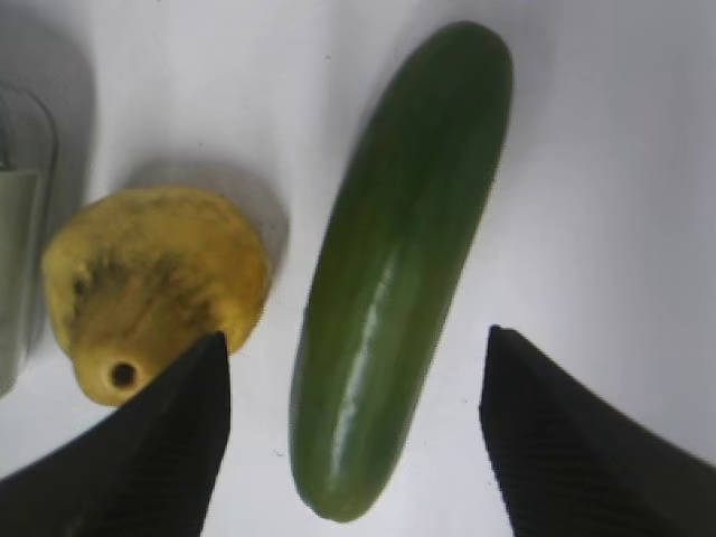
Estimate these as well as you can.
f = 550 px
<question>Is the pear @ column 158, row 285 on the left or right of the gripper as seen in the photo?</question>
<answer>Left</answer>
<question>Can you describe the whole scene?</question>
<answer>A dark green cucumber lies at a slant on a pale surface, with a mottled yellow fruit to its left. A greyish object is partly cut off at the left edge. Two dark, blurry gripper fingers reach in from the bottom corners.</answer>
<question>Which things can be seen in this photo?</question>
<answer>Cucumber, yellow fruit, partly visible greyish object, dark gripper fingers</answer>
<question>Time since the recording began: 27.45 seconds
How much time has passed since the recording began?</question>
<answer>27.45 seconds have passed since the recording began.</answer>
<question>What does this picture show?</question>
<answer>It shows a cucumber and a yellow fruit on a pale surface, seen from above between two dark gripper fingers.</answer>
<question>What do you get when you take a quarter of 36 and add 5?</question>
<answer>14</answer>
